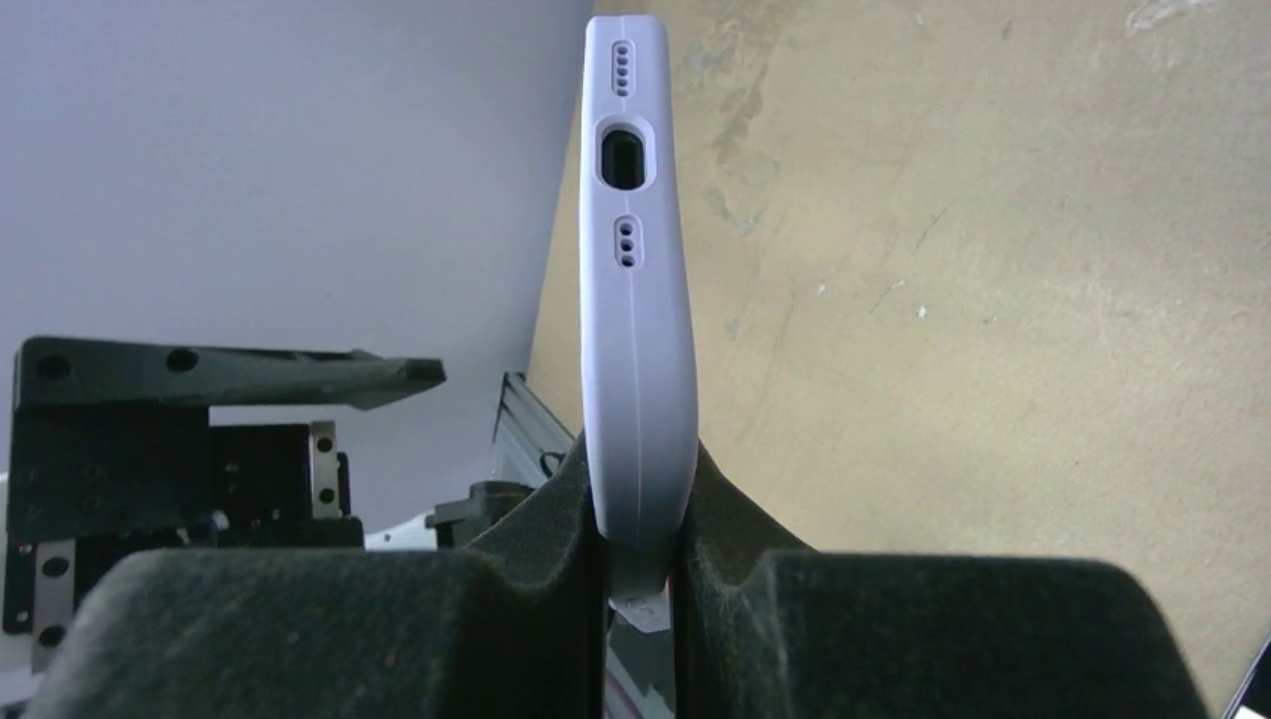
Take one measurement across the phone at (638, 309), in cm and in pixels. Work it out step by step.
Physical span ≈ 1.2 cm
Endpoints: (581, 313), (689, 307)
Span in pixels = √((689 − 581)² + (313 − 307)²) = 108 px
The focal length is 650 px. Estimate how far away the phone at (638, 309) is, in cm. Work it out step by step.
Distance from the camera = focal length × physical span ÷ span in pixels = 650 × 1.2 ÷ 108 = 7.2 cm
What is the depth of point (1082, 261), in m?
0.269
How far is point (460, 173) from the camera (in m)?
0.695
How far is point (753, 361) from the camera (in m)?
0.440
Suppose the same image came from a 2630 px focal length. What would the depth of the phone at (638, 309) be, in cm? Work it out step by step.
Distance from the camera = focal length × physical span ÷ span in pixels = 2630 × 1.2 ÷ 108 = 29.2 cm
